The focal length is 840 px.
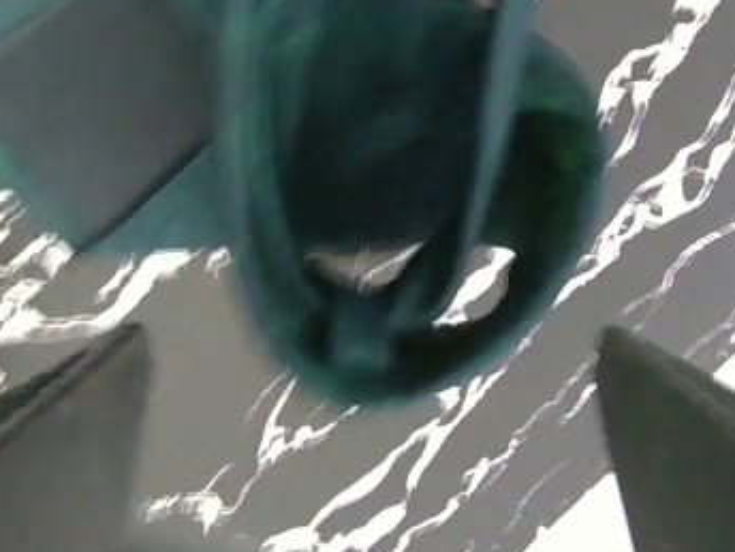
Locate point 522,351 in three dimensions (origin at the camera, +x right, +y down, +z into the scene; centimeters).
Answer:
(5.5, 2.7, 30.0)

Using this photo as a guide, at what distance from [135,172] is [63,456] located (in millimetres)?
104

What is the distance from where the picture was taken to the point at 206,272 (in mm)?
225

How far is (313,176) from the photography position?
0.207 metres

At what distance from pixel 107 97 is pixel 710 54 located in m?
0.180

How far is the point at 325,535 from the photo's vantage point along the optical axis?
1.033 feet

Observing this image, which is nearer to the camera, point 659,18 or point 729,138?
point 659,18

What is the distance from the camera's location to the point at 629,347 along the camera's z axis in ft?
0.425

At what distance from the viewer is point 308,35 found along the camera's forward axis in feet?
0.613

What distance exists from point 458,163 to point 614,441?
96 mm

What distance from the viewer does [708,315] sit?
337 mm

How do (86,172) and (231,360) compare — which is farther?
(231,360)

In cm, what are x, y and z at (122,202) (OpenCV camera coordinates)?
(-5.9, -1.8, 20.2)

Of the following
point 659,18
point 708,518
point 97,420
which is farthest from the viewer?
point 659,18

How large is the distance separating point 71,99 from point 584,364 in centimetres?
21.4

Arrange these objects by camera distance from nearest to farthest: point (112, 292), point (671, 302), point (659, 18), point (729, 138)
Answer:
point (112, 292), point (659, 18), point (729, 138), point (671, 302)

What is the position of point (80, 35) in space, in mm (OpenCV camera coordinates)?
(-61, -51, 175)

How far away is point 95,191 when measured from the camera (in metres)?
0.198

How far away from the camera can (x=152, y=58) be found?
18.5 centimetres

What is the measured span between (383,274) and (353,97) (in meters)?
0.064

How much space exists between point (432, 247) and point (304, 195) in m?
0.036

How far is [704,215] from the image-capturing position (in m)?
0.298

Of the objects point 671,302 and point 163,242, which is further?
point 671,302
